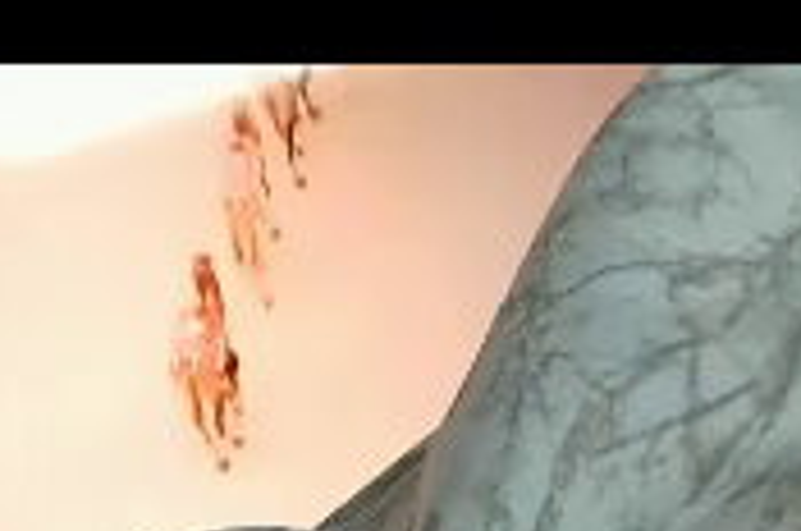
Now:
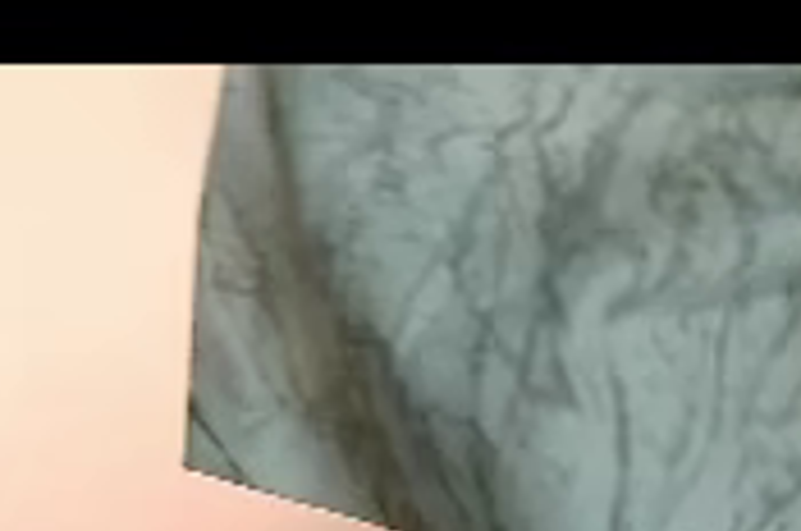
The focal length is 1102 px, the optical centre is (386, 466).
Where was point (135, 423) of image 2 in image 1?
out of view
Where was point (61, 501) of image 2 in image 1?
out of view
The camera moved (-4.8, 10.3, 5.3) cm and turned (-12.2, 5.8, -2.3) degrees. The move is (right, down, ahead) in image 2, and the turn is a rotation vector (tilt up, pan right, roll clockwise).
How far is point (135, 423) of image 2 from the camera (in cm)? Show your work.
Same point in image 1: out of view, so can't triangulate
Estimated depth ≈ 30.6 cm
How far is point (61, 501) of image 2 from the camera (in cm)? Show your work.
Same point in image 1: out of view, so can't triangulate
Estimated depth ≈ 30.1 cm
